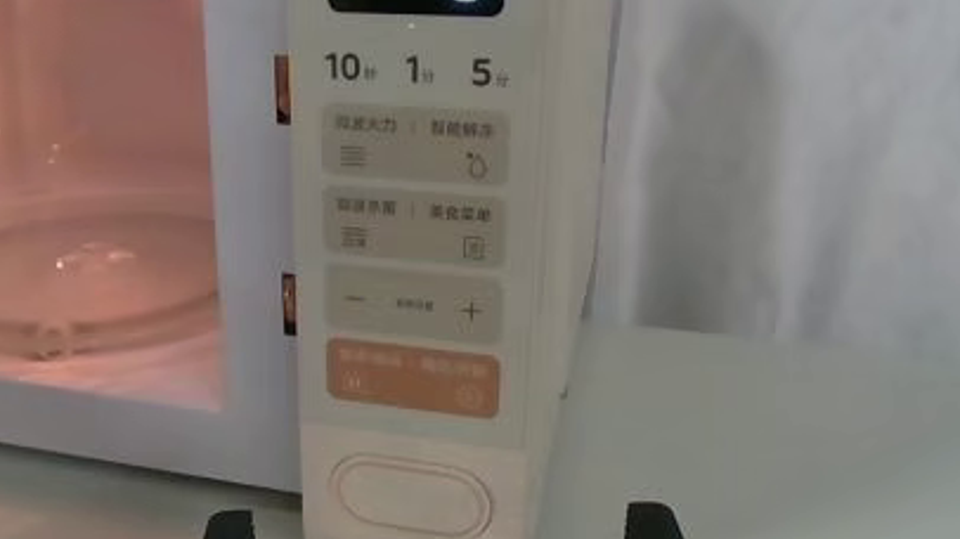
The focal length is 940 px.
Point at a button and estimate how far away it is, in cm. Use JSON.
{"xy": [410, 495], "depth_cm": 32.9}
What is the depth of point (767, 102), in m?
0.59
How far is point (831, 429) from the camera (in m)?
0.45
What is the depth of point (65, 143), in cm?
66.6
